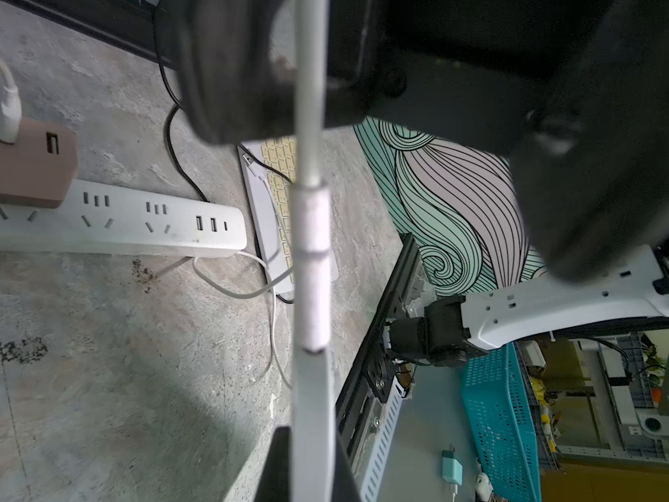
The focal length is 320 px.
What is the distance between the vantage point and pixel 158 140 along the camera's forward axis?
0.282 m

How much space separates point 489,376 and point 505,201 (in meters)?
0.363

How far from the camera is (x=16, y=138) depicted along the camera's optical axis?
0.142 m

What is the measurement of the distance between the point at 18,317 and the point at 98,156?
0.411 ft

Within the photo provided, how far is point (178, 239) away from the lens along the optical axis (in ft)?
0.798

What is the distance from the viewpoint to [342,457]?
7.7 cm

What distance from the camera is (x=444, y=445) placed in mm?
641

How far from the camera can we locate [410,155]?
72.2 centimetres

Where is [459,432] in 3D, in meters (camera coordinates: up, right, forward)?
(-0.378, 0.274, 0.729)

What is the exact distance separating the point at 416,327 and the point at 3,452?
0.471 meters

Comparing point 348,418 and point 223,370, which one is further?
point 348,418

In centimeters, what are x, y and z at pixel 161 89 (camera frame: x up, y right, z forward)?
(14.7, -17.0, 29.9)

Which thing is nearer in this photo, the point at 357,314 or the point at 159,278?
the point at 159,278

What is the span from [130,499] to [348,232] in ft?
1.381

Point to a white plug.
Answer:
(311, 248)

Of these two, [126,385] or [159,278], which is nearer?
[126,385]

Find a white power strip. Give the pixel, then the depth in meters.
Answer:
(50, 226), 0.178 meters

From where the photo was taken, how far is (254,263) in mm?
344

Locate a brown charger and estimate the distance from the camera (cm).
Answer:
[21,168], 14.9 cm

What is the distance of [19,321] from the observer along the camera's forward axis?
6.82 inches
